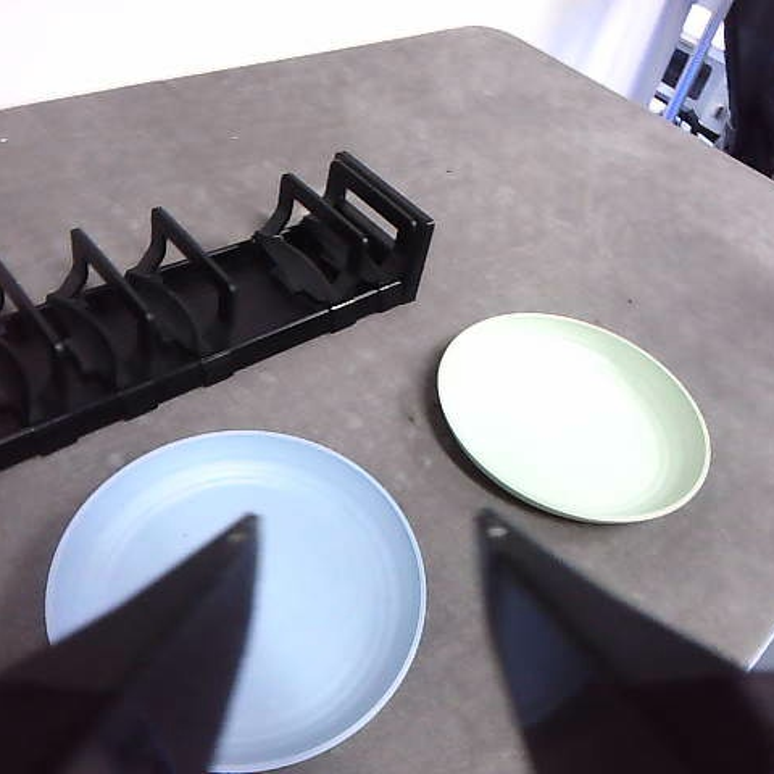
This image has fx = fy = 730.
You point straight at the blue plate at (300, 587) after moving 3.9 cm to the left and 18.1 cm down.
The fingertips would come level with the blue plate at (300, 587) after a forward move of 23.7 cm.
